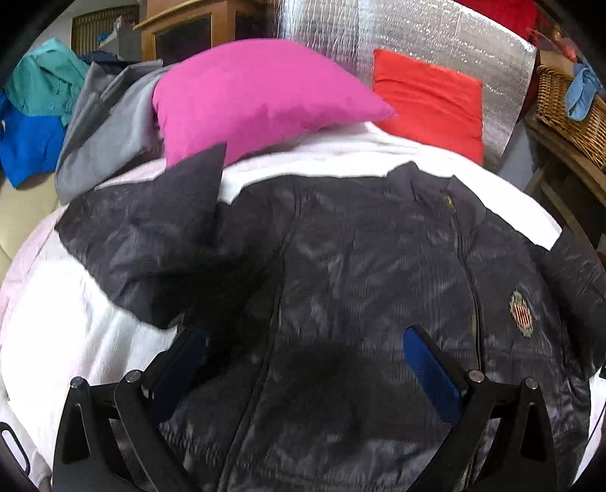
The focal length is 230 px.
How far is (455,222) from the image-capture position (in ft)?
0.797

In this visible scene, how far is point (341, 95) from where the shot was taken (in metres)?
0.305

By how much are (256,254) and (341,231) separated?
89 mm

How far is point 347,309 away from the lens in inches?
7.10

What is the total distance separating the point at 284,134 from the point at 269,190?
0.420ft

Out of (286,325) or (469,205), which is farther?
(469,205)

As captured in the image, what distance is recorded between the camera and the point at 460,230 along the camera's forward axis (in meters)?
0.236

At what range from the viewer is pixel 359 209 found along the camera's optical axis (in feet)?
0.825

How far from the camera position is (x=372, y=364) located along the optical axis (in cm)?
15.0

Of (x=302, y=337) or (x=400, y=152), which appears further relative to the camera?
(x=400, y=152)

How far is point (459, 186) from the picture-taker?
30.5 centimetres

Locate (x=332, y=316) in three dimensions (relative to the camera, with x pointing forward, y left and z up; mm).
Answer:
(177, -24, -44)

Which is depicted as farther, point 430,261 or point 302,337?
point 430,261

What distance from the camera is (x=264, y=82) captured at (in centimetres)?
28.1

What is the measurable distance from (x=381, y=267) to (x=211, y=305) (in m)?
0.148

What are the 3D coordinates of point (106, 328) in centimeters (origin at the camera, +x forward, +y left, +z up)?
(15.3, 18.1, -6.4)

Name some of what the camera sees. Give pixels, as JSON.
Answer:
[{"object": "silver foil sheet", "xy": [434, 38]}]

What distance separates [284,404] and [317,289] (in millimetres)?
95
